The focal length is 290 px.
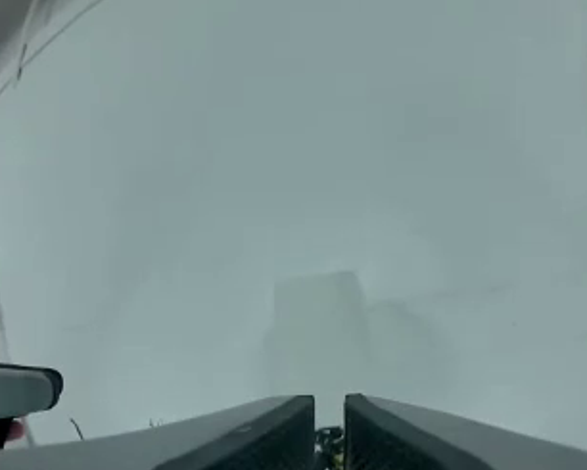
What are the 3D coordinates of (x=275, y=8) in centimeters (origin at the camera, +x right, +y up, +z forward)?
(-5.5, 51.2, 57.2)

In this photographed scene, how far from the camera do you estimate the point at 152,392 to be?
594 mm

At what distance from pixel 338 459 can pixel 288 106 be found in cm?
59.9

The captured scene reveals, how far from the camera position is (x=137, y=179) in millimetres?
646

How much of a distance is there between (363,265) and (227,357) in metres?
0.318

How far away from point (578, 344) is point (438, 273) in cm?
29.0

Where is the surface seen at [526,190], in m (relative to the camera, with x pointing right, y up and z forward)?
(0.381, 0.079, 0.386)

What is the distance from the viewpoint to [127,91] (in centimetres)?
69.5

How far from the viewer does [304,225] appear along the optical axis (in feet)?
1.662

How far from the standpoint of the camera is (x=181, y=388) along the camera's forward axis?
0.568 m

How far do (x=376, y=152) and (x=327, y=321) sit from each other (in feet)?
1.000

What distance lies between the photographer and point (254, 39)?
0.579 m

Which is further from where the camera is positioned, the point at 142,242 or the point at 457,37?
the point at 142,242

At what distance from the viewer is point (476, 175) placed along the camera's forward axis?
1.365 feet

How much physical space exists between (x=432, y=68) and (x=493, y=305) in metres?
0.435

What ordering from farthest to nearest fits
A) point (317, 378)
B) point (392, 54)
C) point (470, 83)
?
point (392, 54), point (470, 83), point (317, 378)

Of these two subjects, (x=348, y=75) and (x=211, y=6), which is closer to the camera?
(x=348, y=75)

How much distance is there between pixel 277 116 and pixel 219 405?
23.02 inches

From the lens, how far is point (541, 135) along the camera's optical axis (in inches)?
14.96

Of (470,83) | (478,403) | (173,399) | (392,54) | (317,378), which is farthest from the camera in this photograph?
(173,399)

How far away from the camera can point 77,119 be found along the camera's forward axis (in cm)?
76.4

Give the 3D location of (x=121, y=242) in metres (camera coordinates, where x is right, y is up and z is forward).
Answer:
(-0.405, -0.015, 0.648)
